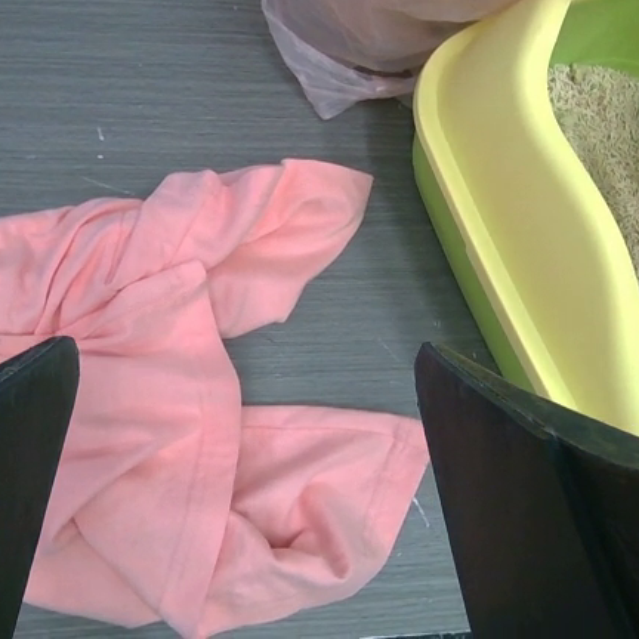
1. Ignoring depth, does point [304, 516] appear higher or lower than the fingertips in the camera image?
lower
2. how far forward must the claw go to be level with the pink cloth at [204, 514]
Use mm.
26
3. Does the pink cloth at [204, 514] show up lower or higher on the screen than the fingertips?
lower
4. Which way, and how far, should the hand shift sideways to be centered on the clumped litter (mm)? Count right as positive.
287
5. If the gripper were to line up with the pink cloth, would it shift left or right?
left
